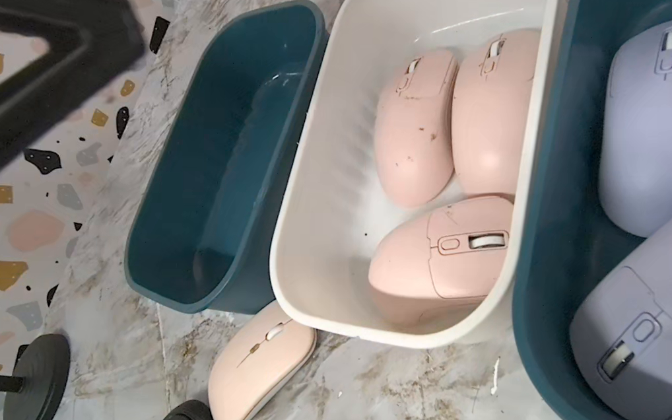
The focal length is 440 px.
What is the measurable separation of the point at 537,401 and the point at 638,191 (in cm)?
11.1

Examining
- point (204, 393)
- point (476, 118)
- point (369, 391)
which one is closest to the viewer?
point (476, 118)

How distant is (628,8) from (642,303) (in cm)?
15.9

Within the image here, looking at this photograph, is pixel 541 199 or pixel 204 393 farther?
pixel 204 393

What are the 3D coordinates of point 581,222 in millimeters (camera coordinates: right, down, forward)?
(129, 6, 214)

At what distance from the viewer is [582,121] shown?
0.211m

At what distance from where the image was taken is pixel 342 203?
1.060 ft

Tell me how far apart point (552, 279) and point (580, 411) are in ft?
0.195

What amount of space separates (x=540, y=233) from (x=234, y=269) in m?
0.202

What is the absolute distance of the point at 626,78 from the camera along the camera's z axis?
20.9cm

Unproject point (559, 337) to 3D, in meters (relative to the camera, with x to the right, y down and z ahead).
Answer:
(0.105, 0.056, 0.190)

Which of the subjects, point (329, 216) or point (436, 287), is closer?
point (436, 287)

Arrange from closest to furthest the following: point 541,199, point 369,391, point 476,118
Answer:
point 541,199 → point 476,118 → point 369,391

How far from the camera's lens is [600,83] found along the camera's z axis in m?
0.227

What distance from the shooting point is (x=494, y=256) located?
0.226 metres

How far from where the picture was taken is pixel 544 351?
171 millimetres

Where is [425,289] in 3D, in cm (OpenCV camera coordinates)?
(5.2, 4.2, 24.4)

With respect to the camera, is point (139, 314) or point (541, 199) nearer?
point (541, 199)

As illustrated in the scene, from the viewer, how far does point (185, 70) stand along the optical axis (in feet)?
2.081

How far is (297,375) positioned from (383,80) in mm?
219

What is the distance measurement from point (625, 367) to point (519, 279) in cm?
5.7

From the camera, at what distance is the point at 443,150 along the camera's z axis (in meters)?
0.284

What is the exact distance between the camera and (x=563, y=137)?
196mm
